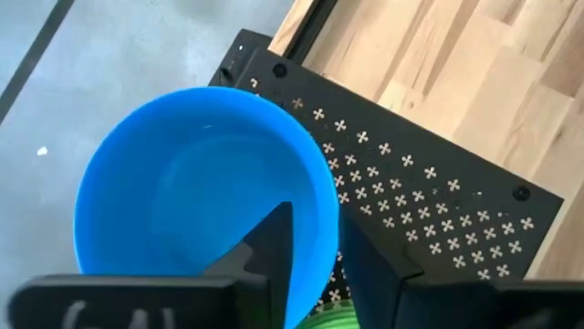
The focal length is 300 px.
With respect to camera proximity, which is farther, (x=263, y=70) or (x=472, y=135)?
(x=472, y=135)

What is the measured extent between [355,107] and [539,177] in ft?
0.820

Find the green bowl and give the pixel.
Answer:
(329, 317)

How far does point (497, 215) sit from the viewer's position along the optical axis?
0.601 feet

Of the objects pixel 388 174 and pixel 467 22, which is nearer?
pixel 388 174

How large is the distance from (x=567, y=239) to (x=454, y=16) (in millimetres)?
263

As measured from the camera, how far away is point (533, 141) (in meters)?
0.310

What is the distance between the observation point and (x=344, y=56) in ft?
1.100

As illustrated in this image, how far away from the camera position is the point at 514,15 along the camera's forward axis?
31.8 cm

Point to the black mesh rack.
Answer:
(411, 197)

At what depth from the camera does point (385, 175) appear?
19.1 cm

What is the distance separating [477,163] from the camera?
186 mm

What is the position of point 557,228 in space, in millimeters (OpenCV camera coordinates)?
(273, 64, 303)

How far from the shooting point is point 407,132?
7.54 inches

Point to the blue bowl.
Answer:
(197, 201)

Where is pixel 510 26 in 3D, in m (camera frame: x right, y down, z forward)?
(0.235, -0.153, 0.318)

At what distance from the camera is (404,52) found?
0.328 m

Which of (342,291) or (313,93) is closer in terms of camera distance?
(342,291)

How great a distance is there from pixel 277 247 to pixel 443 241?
153 millimetres

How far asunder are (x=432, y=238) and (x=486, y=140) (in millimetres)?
190
